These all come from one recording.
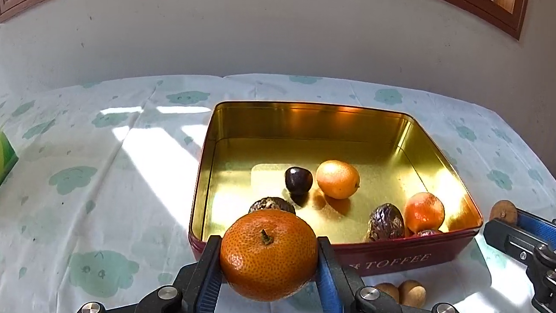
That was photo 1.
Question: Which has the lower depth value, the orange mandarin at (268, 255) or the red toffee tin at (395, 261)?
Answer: The orange mandarin sits closer.

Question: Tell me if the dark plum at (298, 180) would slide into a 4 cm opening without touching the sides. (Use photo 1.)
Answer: yes

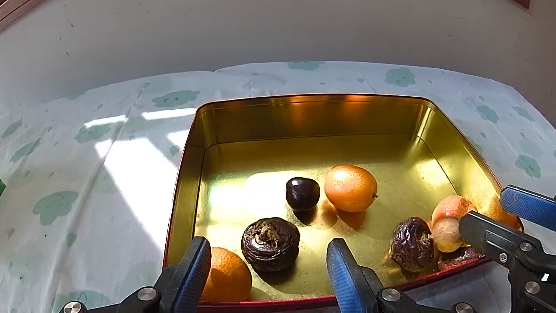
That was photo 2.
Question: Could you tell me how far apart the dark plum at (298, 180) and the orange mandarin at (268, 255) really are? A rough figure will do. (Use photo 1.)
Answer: About 15 cm.

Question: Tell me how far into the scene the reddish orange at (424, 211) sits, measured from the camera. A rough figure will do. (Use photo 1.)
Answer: Approximately 20 cm.

